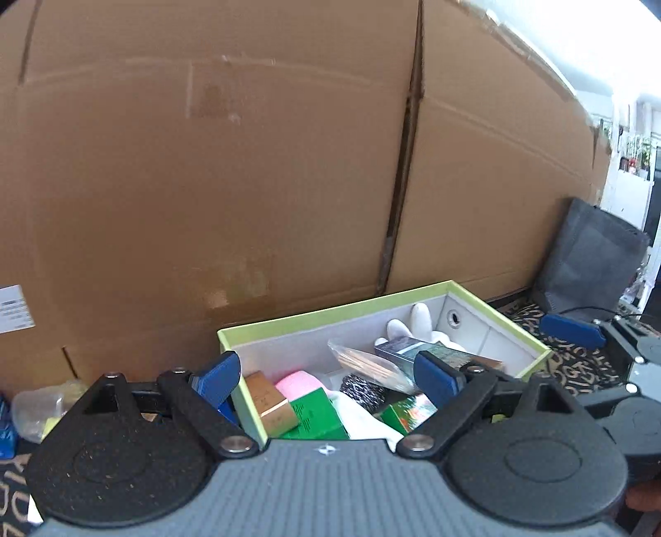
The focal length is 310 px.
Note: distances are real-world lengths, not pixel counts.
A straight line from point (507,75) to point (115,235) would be 46.3 cm long.
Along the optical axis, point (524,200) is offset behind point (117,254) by 21.3 cm.
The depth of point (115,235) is 18.2 cm.
